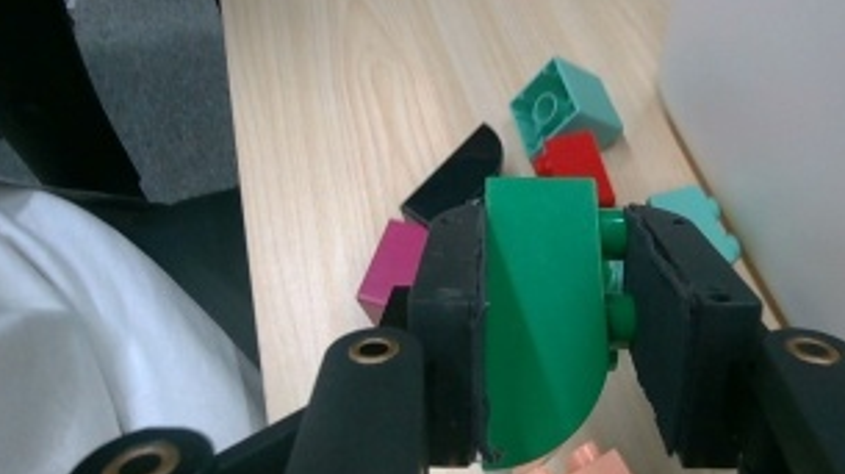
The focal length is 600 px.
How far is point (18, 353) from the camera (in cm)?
21.7
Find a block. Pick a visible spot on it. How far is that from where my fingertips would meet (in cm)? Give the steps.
Where the fingertips would meet: pixel (550, 248), depth ≈ 11.2 cm
Block: pixel (563, 106), depth ≈ 24.5 cm
Forward = object depth - fingertip depth = 24.5 - 11.2 = 13.3 cm
Right of the fingertips ≈ 1.6 cm
Down from the fingertips ≈ -5.0 cm
Distance = sqrt(forward^2 + right^2 + down^2) = sqrt(13.3^2 + 1.6^2 + (-5.0)^2) = 14.3 cm
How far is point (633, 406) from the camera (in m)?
0.20
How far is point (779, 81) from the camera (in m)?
0.17
